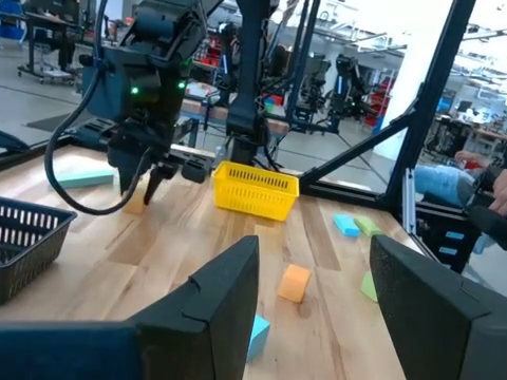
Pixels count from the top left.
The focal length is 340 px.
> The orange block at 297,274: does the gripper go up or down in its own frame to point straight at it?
Down.
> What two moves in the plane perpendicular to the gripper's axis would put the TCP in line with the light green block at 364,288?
92 mm right; 224 mm down.
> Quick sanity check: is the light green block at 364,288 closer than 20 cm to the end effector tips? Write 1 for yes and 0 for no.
0
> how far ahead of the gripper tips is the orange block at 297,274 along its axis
Approximately 252 mm.
